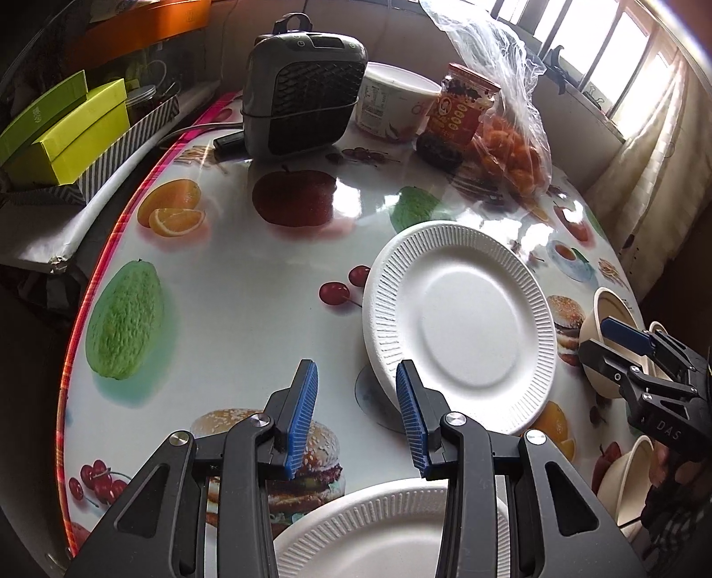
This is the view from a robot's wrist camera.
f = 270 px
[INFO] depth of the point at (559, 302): 23.8 cm.
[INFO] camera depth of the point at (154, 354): 13.9 cm.
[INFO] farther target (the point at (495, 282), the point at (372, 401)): The point at (495, 282).
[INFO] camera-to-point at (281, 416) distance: 8.0 cm.
